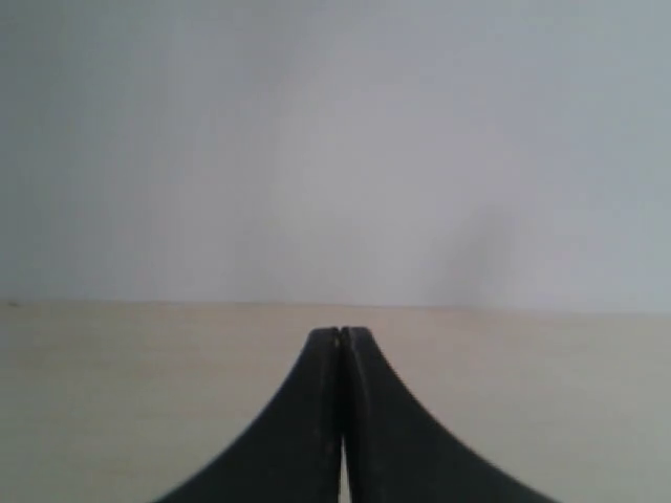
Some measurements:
The image puts point 572,106 at a depth of 72.2 cm.
The camera is separated from point 106,89 by 63.5 cm.
The distance from the camera to point 203,482 is 6.3 cm.
As the crow flies, point 572,106 to point 286,141 is 40.0 cm.
The depth of point 286,141 is 69.4 cm.
